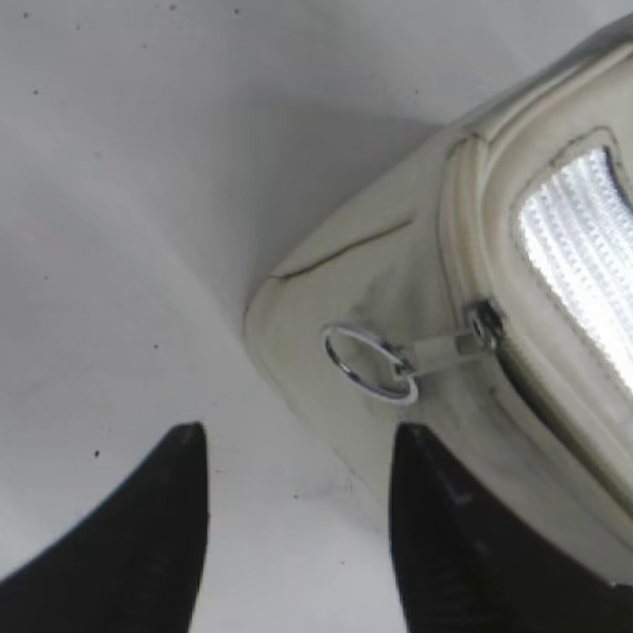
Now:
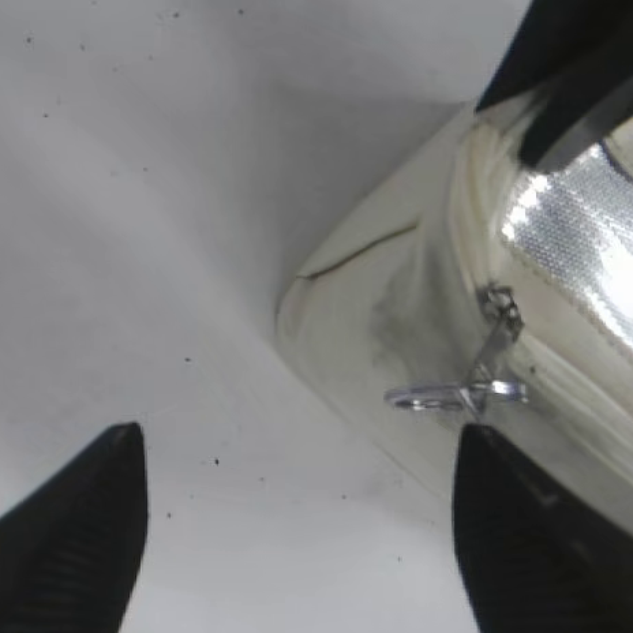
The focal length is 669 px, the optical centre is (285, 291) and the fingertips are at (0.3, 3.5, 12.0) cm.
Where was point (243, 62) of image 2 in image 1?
[235, 61]
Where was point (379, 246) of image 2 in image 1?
[354, 250]
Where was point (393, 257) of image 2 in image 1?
[373, 261]
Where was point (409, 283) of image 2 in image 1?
[389, 286]
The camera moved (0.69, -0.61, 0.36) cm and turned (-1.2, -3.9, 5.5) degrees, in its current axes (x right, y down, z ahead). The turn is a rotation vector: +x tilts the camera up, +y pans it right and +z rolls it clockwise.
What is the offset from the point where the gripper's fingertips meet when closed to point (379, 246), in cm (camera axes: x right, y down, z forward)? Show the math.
Same point in image 1: (354, 250)
Lens distortion: small
Without the rotation = (354, 250) rotated by (1.2, 3.9, -5.5) degrees = (396, 227)
Disparity in y = 227 - 246 = -19 px
Pixels from centre = 227 - 291 = -64 px
Depth = (focal length * move down - pixels from centre * move ahead) / disparity = (669 * (-0.61) - (-64) * 0.36) / (-19) = (-408.09 - (-23.04)) / (-19) = -385.05 / (-19) = 20.3 cm
Right of the camera = (x - centre x) * depth / focal length = (379 - 285) * 20.3 / 669 = 2.9 cm
Down from the camera = (y - centre y) * depth / focal length = (246 - 291) * 20.3 / 669 = -1.4 cm
Offset = (right, down, depth) - fingertips = (2.9, -1.4, 20.3) - (0.3, 3.5, 12.0) = (2.6, -4.9, 8.3) cm
Would the fingertips close on that exact spot? no
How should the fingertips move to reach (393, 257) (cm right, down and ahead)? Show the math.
Same point in image 1: (373, 261)
Lens distortion: small
Without the rotation = (373, 261) rotated by (1.2, 3.9, -5.5) degrees = (416, 236)
Disparity in x = 416 - 393 = 23 px
Pixels from centre = 416 - 285 = 131 px
Depth = (focal length * move right - pixels from centre * move ahead) / disparity = (669 * 0.69 - 131 * 0.36) / 23 = (461.61 - 47.16) / 23 = 414.45 / 23 = 18.0 cm
Right of the camera = (x - centre x) * depth / focal length = (393 - 285) * 18.0 / 669 = 2.9 cm
Down from the camera = (y - centre y) * depth / focal length = (257 - 291) * 18.0 / 669 = -0.9 cm
Offset = (right, down, depth) - fingertips = (2.9, -0.9, 18.0) - (0.3, 3.5, 12.0) = (2.6, -4.4, 6.0) cm
Would the fingertips close on that exact spot? no
